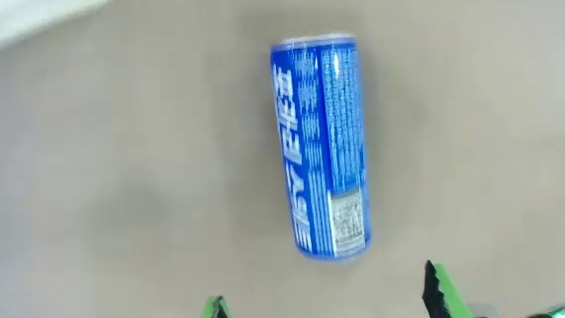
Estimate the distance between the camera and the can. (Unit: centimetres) 19.8 cm
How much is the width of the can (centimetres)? 4.9 cm
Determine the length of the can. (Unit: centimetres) 13.3 cm
